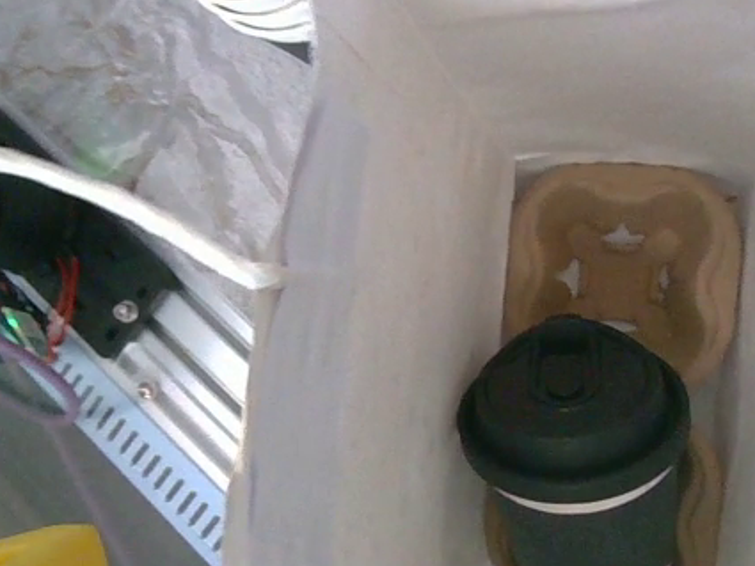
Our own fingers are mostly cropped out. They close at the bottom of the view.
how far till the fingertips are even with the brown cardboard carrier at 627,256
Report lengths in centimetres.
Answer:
26.2 cm
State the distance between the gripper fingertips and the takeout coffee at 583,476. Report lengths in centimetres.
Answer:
15.6 cm
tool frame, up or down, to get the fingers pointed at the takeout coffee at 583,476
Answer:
down
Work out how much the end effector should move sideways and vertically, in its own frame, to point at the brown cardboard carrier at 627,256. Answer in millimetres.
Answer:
right 100 mm, then down 64 mm
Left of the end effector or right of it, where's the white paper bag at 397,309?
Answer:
left
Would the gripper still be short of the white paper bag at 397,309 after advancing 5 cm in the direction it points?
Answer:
yes
